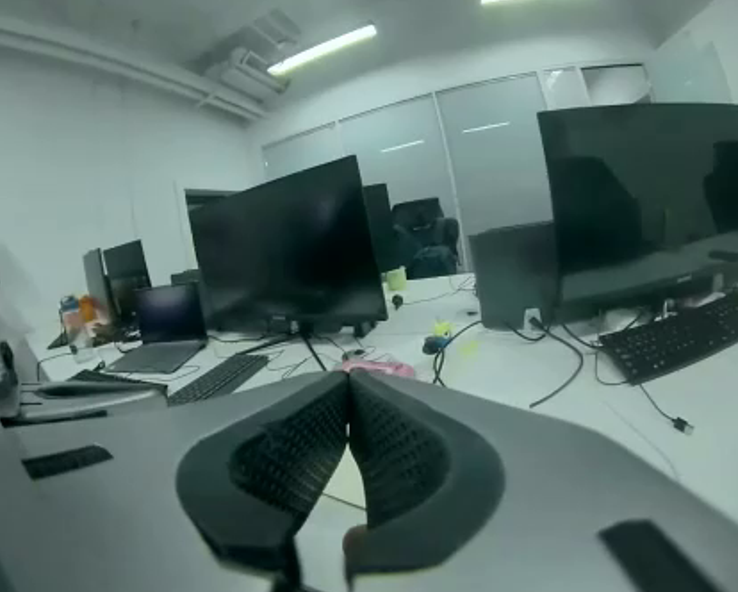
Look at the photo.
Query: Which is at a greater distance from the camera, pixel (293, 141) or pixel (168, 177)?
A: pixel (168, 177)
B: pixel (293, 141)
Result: B
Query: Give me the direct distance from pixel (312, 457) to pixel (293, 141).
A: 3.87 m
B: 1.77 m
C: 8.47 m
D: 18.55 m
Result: A
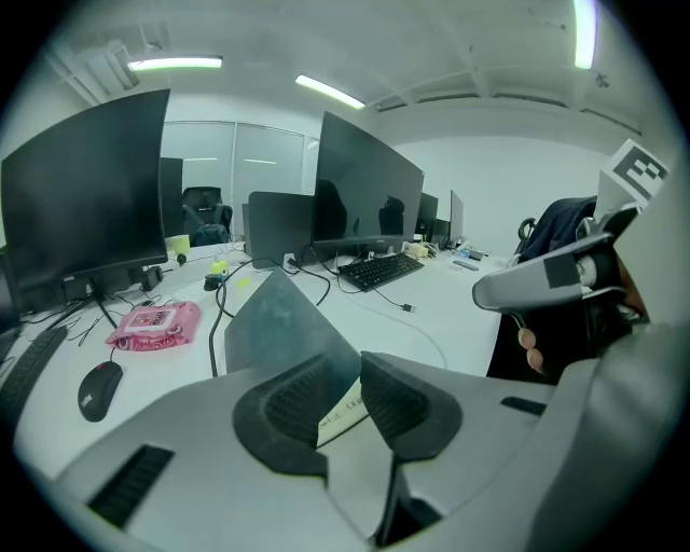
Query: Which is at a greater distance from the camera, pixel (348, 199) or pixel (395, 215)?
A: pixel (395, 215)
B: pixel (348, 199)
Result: A
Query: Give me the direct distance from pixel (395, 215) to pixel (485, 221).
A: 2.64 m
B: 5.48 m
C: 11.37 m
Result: A
